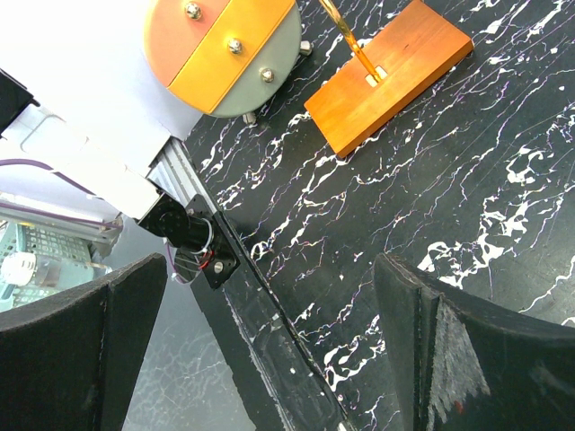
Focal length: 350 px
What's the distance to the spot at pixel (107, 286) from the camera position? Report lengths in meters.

Around 0.099 m.

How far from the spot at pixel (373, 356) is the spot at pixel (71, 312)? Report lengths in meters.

About 0.378 m apart.

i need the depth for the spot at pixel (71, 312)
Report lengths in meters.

That's 0.081 m.

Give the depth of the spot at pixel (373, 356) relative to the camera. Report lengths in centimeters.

40.2 cm.

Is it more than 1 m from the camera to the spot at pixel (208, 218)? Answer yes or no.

no

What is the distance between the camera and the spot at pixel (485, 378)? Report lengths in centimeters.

6.9 cm, roughly.

